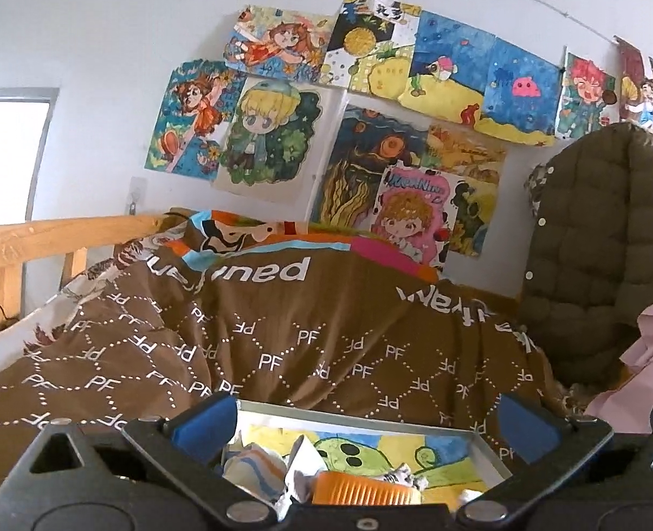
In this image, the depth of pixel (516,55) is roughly 113.3 centimetres.
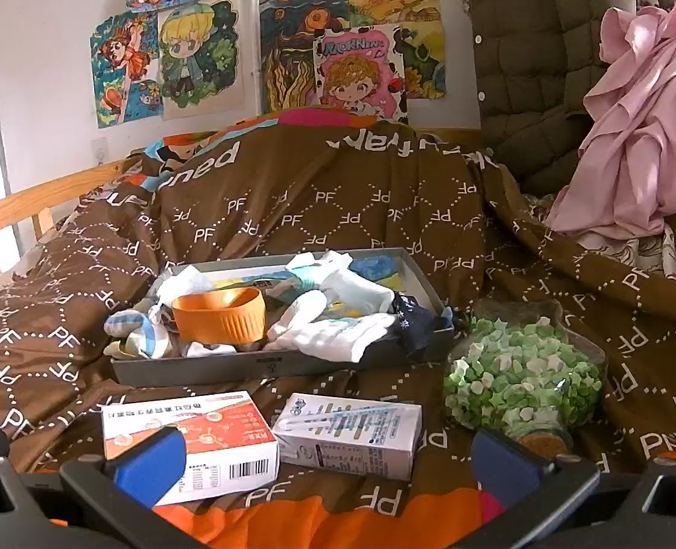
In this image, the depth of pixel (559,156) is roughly 76.7 centimetres.
